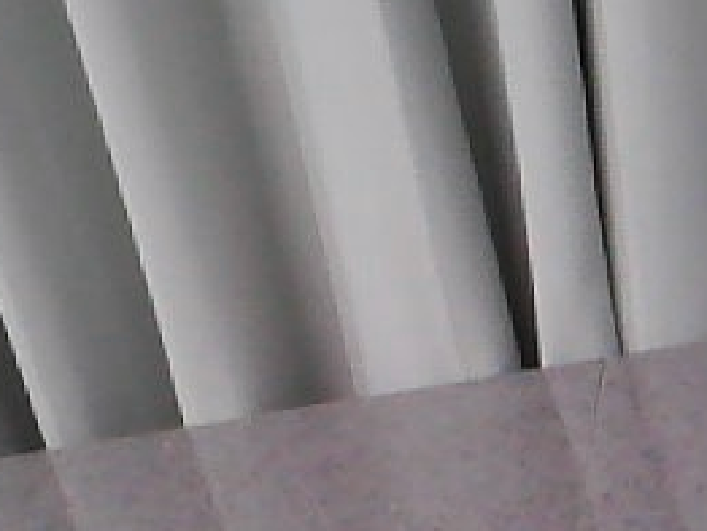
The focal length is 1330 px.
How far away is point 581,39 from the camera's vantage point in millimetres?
634

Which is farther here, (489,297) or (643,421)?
(489,297)

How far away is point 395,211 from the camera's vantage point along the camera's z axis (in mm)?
662

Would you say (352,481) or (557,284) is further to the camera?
(557,284)

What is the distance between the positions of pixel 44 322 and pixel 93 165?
0.293 ft

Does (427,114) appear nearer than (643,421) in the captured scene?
No

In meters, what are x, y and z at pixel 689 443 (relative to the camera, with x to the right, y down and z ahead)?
(0.140, 0.074, 0.541)

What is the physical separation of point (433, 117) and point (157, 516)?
0.227m

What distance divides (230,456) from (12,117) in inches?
8.49

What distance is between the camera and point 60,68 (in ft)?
2.356

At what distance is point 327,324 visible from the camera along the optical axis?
0.724 meters

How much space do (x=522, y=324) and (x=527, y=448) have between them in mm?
117

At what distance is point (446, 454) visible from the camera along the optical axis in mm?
595

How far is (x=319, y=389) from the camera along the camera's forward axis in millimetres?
738

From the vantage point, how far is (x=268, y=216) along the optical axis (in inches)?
28.13

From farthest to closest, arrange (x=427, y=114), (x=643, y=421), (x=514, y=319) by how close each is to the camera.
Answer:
1. (x=514, y=319)
2. (x=427, y=114)
3. (x=643, y=421)

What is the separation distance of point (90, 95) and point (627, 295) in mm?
301

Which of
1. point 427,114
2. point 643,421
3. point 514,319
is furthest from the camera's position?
point 514,319

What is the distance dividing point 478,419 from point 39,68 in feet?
0.980

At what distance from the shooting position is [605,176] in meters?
0.644

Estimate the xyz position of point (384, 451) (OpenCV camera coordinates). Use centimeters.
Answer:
(1.4, 8.7, 61.8)

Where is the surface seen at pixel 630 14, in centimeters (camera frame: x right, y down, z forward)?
(12.7, -11.6, 60.9)

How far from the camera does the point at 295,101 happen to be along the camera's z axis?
678 millimetres
